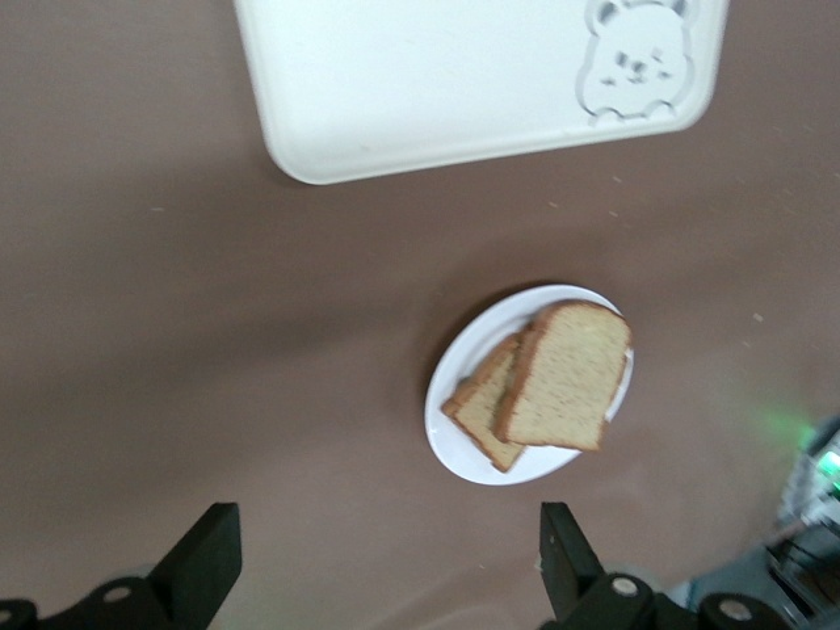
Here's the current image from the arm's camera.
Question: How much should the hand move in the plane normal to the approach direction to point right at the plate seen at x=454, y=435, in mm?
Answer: Right: 40 millimetres, down: 78 millimetres

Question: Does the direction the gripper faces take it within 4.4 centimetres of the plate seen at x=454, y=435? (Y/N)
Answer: N

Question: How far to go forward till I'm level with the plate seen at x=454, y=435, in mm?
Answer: Around 327 millimetres

